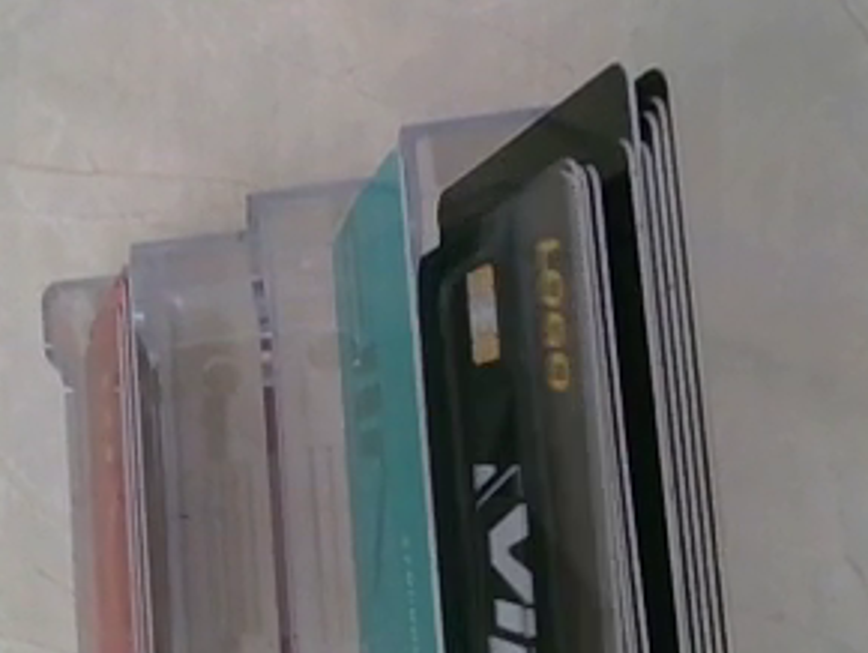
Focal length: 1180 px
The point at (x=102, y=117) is 0.0 in above the table.
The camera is 9.2 in above the table.
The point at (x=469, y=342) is 4.0 in above the table.
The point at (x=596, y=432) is 4.8 in above the table.
